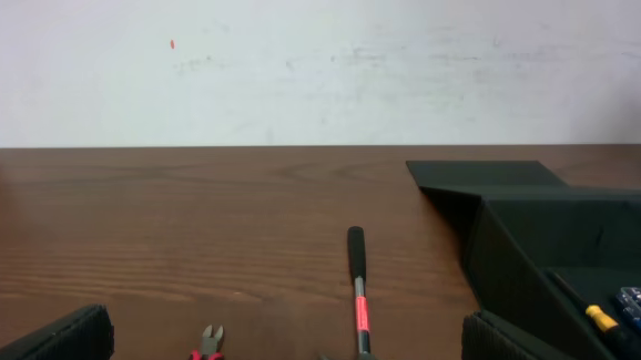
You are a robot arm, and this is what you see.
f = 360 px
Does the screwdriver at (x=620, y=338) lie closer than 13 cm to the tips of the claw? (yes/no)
no

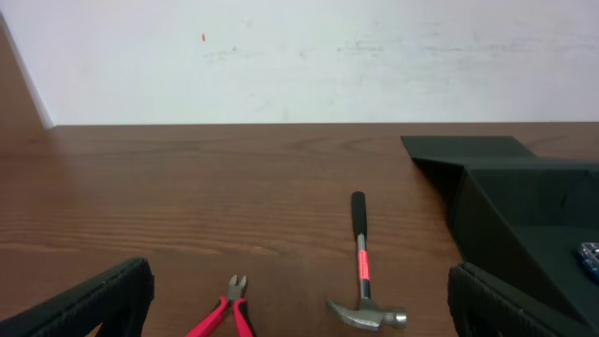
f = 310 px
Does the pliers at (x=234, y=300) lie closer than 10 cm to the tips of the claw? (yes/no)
no

